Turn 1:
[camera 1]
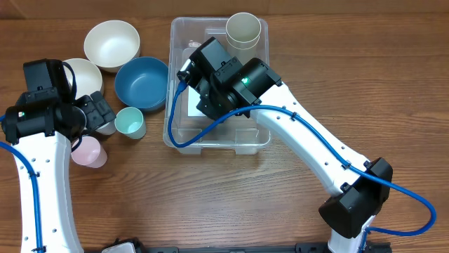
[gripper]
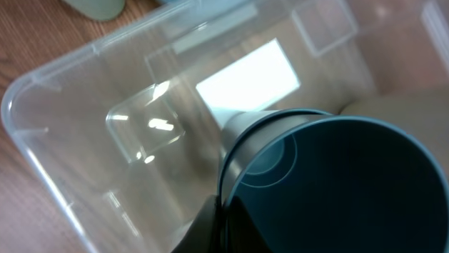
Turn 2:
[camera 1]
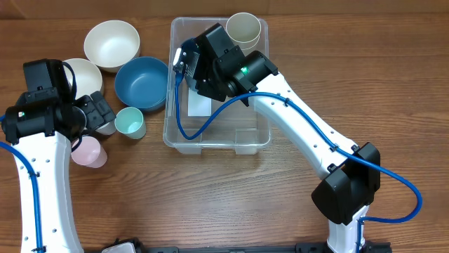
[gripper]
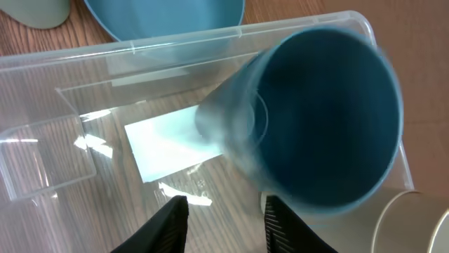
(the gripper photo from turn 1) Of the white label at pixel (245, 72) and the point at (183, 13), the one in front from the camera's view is the point at (183, 13).
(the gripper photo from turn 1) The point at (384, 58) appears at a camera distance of 0.34 meters.
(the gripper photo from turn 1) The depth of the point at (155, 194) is 0.29 meters.
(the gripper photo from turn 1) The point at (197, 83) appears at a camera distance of 0.30 meters.
